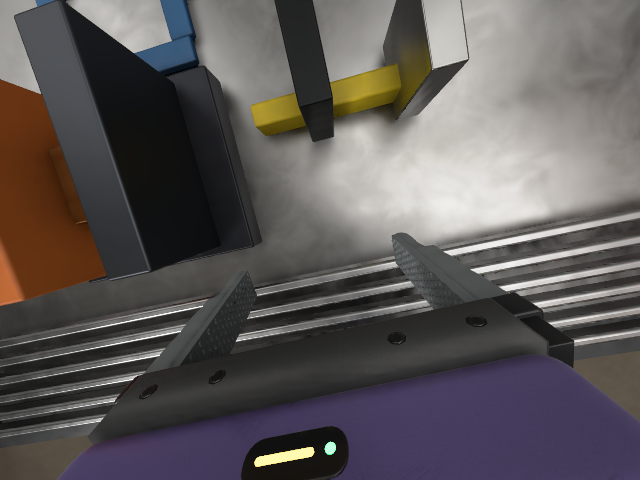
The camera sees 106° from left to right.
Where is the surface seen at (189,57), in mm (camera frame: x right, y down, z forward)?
(-165, -230, 305)

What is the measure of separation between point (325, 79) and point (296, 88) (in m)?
0.025

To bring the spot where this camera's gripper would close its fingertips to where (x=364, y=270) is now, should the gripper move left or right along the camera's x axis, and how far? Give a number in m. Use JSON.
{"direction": "right", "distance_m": 0.054}

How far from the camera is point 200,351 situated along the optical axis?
108 mm

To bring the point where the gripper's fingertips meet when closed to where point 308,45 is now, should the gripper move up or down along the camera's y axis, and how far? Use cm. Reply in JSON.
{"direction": "up", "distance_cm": 17.8}

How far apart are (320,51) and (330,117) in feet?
0.187

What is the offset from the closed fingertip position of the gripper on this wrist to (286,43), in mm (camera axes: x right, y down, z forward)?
(-29, -180, 12)

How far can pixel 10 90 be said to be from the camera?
226mm

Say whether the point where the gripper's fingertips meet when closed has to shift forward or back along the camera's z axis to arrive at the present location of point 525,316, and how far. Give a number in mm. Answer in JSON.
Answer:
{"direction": "back", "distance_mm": 111}

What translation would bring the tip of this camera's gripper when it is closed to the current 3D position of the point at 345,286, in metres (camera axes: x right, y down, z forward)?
(0.035, 0.046, 0.163)

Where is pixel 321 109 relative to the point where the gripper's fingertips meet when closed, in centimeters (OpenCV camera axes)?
(0.0, -13.9, 3.4)

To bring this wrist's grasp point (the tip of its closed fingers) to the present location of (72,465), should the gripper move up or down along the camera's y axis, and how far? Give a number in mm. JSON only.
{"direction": "down", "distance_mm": 28}

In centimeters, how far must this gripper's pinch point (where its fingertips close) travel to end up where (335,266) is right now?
16.2

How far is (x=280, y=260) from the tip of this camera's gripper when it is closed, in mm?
174

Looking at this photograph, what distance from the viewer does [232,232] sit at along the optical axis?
12.04 inches

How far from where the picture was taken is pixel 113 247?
0.624 feet

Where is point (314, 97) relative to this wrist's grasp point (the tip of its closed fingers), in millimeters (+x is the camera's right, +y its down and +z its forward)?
(-6, -139, 16)

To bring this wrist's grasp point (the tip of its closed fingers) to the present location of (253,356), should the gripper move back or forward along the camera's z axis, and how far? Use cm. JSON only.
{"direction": "back", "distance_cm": 11.3}

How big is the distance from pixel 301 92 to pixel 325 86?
0.067 feet

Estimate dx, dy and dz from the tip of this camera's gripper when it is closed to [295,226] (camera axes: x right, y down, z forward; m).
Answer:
(-0.036, -0.040, 0.155)
